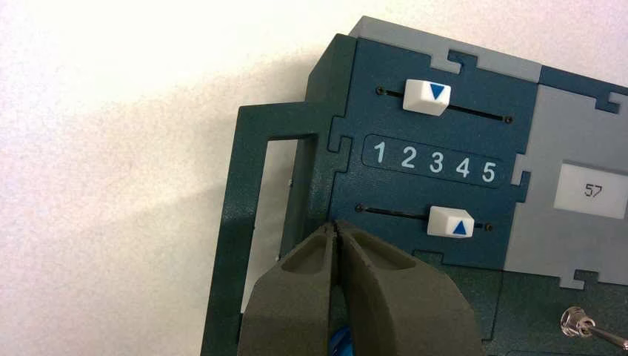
how wide would u say the top switch is
I need it in inches.
Answer: 0.6 in
So how far away from us is the top switch in this picture?
a. 3.3 in
b. 5.6 in
Answer: b
Let me know the length of the top switch.
a. 1.6 in
b. 0.8 in
c. 0.2 in
d. 0.4 in
Answer: b
